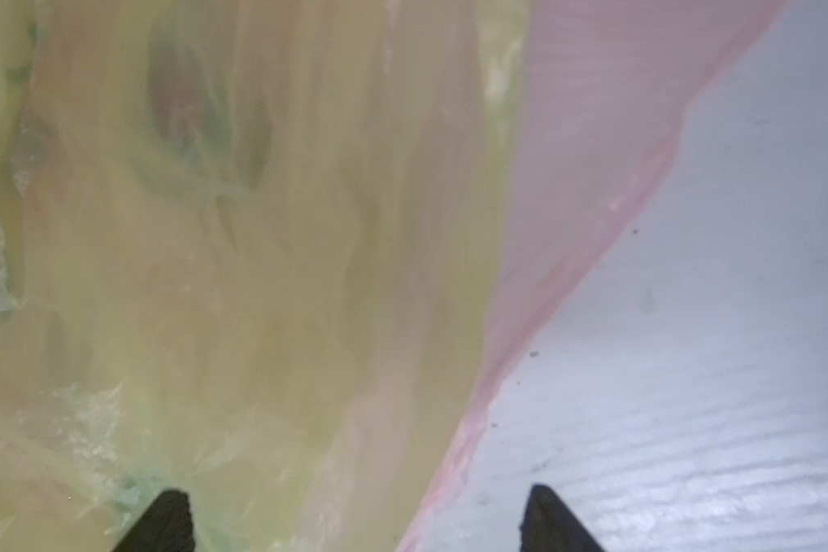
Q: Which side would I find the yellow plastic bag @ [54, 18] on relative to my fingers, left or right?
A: Hmm, left.
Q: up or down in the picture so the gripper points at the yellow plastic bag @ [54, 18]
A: Should be up.
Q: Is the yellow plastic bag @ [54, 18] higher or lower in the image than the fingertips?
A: The yellow plastic bag @ [54, 18] is higher in the image.
